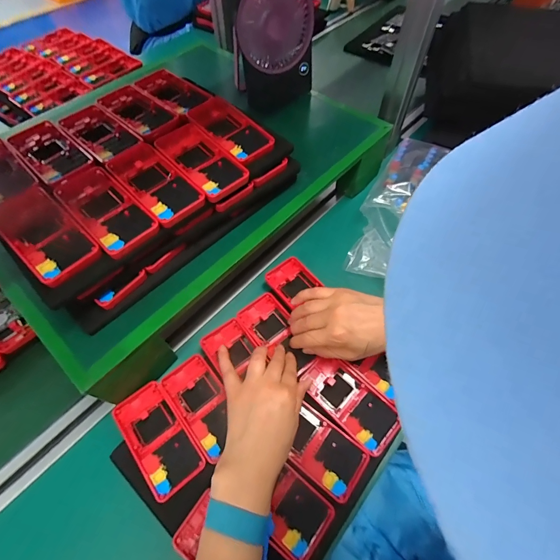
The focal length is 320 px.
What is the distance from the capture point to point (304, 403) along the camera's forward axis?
39.6cm

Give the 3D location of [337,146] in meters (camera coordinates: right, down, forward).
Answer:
(0.095, -0.220, 0.532)

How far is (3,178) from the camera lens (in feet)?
1.29

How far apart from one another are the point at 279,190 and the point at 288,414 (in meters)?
0.30

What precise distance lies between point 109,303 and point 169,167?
7.01 inches

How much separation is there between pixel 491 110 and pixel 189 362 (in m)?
0.66

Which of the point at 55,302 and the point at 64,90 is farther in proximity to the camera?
the point at 64,90

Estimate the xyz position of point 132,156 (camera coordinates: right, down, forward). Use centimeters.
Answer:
(-18.5, -15.4, 39.8)

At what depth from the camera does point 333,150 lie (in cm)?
52.9

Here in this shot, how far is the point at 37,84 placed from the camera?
67.7 centimetres

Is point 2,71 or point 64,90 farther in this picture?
point 2,71

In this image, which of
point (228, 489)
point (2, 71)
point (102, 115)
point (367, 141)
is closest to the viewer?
point (228, 489)

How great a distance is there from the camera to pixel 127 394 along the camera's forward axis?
1.273ft

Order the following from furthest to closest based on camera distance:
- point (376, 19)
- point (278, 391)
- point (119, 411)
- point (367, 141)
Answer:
point (376, 19)
point (367, 141)
point (119, 411)
point (278, 391)

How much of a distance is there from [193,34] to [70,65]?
1.659ft

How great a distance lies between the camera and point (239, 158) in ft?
1.33

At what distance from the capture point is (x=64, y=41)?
784mm

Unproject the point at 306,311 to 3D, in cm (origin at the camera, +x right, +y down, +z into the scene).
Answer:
(3.4, 4.0, 41.1)

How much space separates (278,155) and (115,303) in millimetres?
276

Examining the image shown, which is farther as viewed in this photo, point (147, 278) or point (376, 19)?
point (376, 19)

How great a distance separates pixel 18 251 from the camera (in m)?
0.33

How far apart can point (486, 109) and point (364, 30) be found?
2.207 feet

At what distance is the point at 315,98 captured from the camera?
59.8 centimetres
